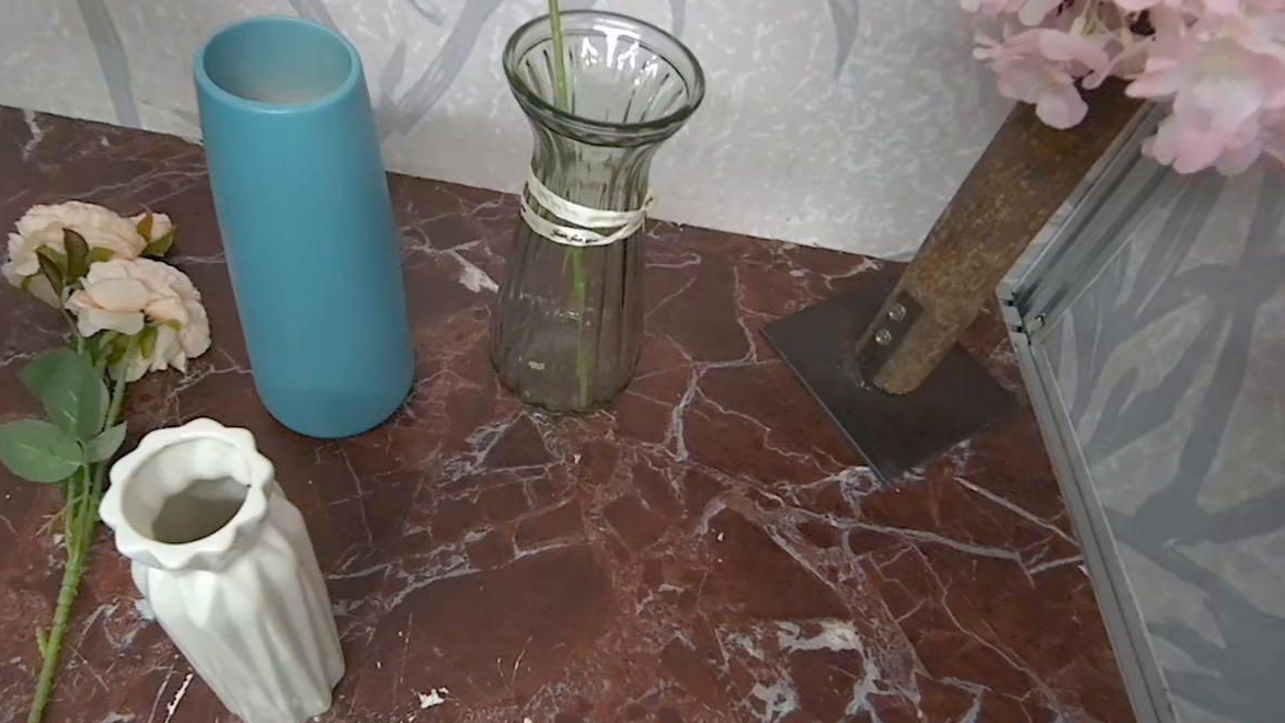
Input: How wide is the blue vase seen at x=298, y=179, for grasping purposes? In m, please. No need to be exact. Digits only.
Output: 0.08
